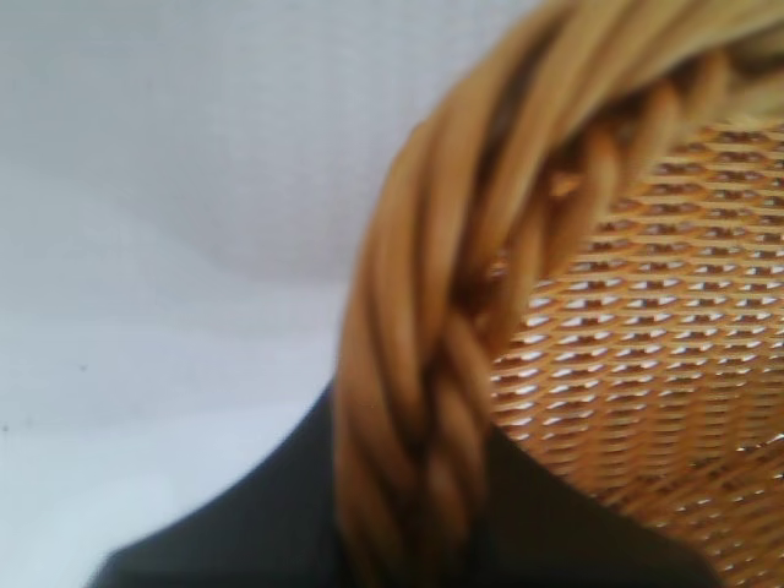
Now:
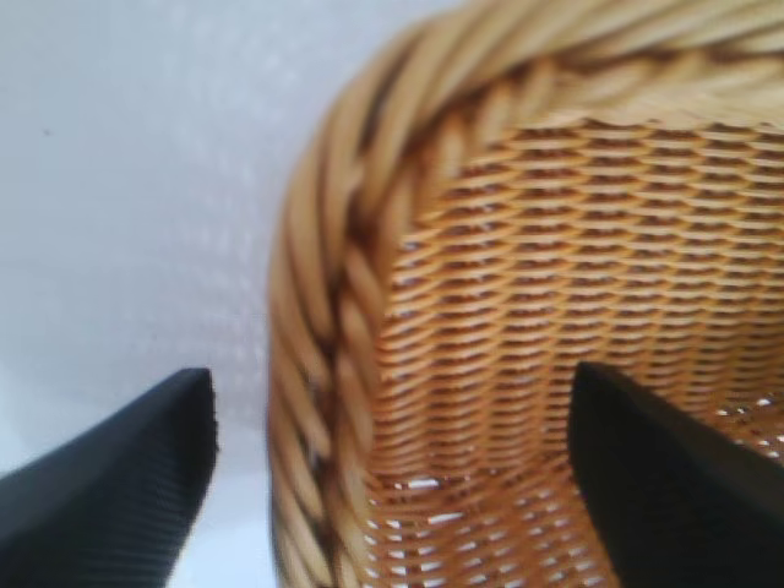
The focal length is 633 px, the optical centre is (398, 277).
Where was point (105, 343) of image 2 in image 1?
[178, 260]
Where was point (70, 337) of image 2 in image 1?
[150, 252]
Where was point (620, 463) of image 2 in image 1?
on the gripper
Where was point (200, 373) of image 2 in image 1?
on the gripper
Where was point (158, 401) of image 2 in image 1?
on the gripper
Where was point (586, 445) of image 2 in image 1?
on the gripper
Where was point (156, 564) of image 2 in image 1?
on the gripper
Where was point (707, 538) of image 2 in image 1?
on the gripper
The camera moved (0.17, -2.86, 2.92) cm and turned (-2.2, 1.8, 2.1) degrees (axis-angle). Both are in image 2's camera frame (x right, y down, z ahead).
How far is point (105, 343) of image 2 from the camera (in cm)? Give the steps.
Match in image 1: (178, 260)
Lens distortion: small
Without the rotation = (178, 260) rotated by (2.2, -1.8, -2.1) degrees = (154, 244)
Shift in y = 244 - 343 = -99 px
Pixels from centre = 244 - 277 = -33 px
Depth = (focal length × move down - pixels from centre × move ahead) / shift = (633 × (-2.86) - (-33) × 2.92) / (-99) = (-1810.38 - (-96.36)) / (-99) = -1714.02 / (-99) = 17.3 cm
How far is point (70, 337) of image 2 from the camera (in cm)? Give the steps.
Match in image 1: (150, 252)
Lens distortion: small
Without the rotation = (150, 252) rotated by (2.2, -1.8, -2.1) degrees = (125, 237)
Shift in y = 237 - 337 = -100 px
Pixels from centre = 237 - 277 = -40 px
Depth = (focal length × move down - pixels from centre × move ahead) / shift = (633 × (-2.86) - (-40) × 2.92) / (-100) = (-1810.38 - (-116.8)) / (-100) = -1693.58 / (-100) = 16.9 cm
